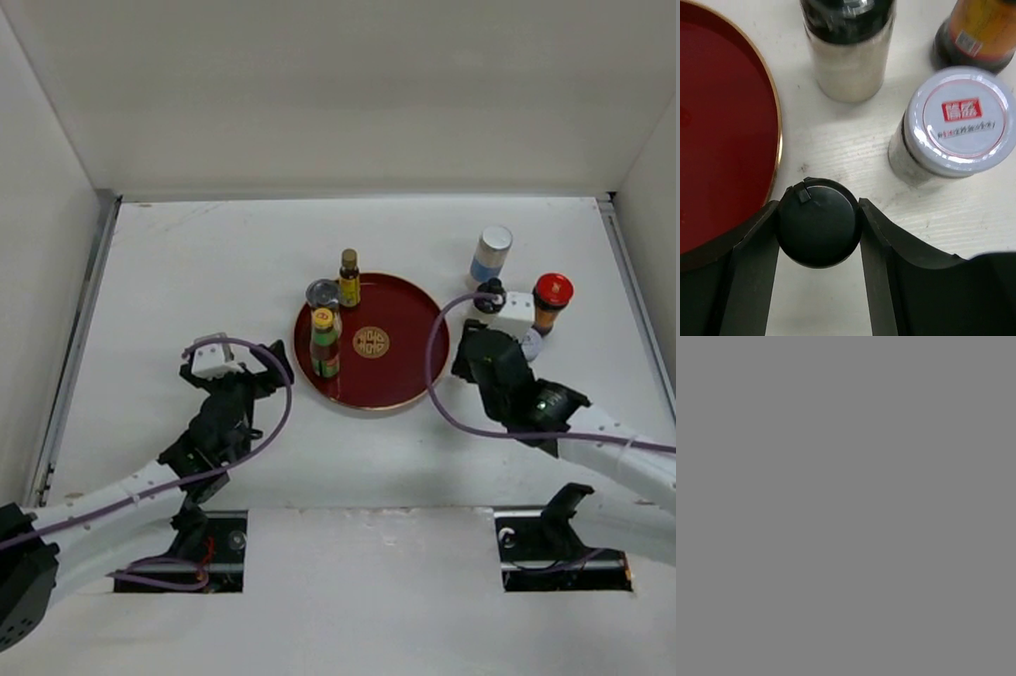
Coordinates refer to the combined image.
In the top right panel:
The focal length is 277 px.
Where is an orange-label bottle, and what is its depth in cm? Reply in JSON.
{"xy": [985, 24], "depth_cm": 17.9}
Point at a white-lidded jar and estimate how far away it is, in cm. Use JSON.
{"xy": [961, 119], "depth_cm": 15.1}
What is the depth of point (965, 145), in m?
0.150
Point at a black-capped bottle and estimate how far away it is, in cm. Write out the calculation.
Pixel: (817, 227)
Opposite edges: (818, 178), (818, 268)
Size in the image = 268 - 178 = 90 px
Physical size ≈ 4.1 cm
Distance from the camera = focal length × physical size / size in the image = 277 × 4.1 / 90 = 12.6 cm
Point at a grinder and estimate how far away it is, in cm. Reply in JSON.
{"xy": [847, 53], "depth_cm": 17.7}
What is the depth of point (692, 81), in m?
0.273
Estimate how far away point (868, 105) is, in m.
0.256
